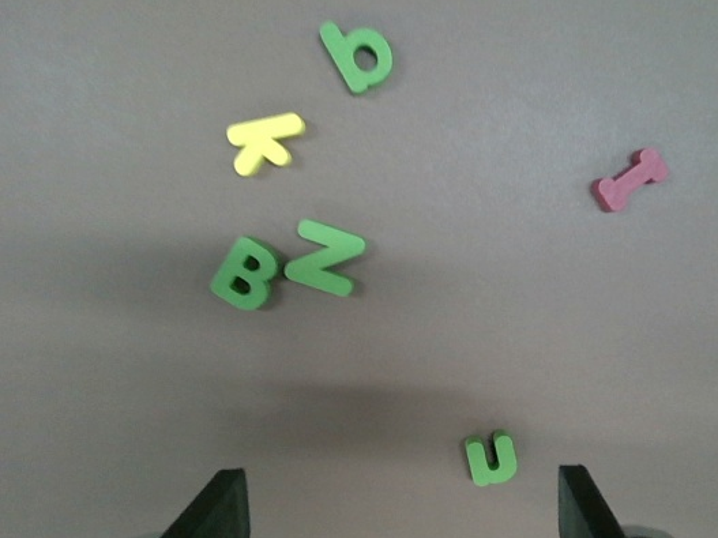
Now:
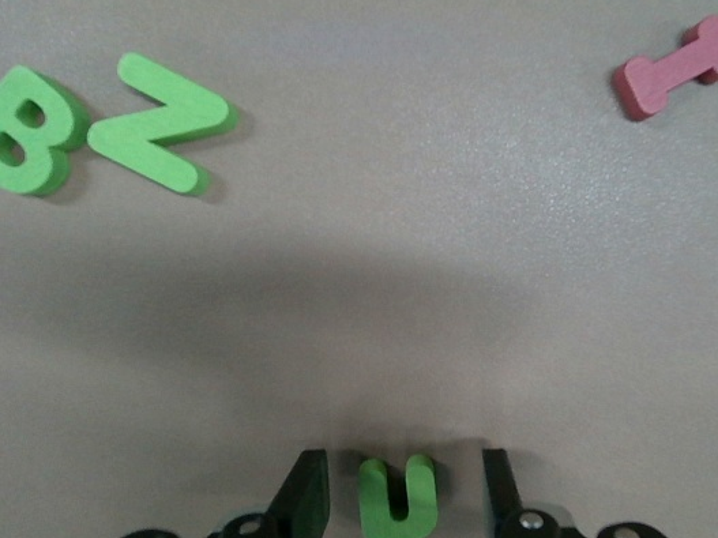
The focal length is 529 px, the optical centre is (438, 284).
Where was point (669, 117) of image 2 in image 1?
[629, 207]
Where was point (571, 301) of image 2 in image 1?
[582, 326]
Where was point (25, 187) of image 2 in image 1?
[252, 306]
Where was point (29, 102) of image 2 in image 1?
[249, 257]
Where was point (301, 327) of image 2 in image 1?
[421, 363]
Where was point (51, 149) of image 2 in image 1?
[264, 282]
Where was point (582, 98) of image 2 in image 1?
[574, 203]
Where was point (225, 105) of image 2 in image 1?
[363, 242]
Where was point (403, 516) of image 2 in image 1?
[496, 467]
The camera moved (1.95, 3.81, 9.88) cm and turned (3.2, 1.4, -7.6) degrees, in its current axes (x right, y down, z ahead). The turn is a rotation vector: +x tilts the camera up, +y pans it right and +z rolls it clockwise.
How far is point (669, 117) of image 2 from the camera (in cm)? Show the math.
Match in image 1: (629, 207)
Lens distortion: small
Corrected for the turn = (629, 207) rotated by (-3.2, -1.4, 7.6) degrees = (620, 262)
Parallax in y = 262 − 117 = 145 px
Pixels from centre = 262 − 284 = -22 px
Depth = (focal length × move down − pixels from centre × move ahead) / parallax = (529 × 3.81 − (-22) × 9.88) / 145 = (2015.49 − (-217.36)) / 145 = 2232.85 / 145 = 15.4 cm
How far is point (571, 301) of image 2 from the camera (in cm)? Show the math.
Match in image 1: (582, 326)
Lens distortion: small
Corrected for the turn = (582, 326) rotated by (-3.2, -1.4, 7.6) degrees = (560, 373)
Parallax in y = 373 − 301 = 72 px
Pixels from centre = 373 − 284 = 89 px
Depth = (focal length × move down − pixels from centre × move ahead) / parallax = (529 × 3.81 − 89 × 9.88) / 72 = (2015.49 − 879.32) / 72 = 1136.17 / 72 = 15.8 cm
